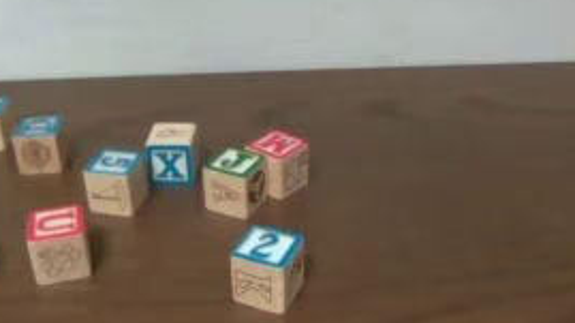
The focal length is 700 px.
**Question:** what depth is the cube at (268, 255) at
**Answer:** 34.4cm

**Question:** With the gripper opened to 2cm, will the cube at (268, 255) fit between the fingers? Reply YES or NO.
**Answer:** NO

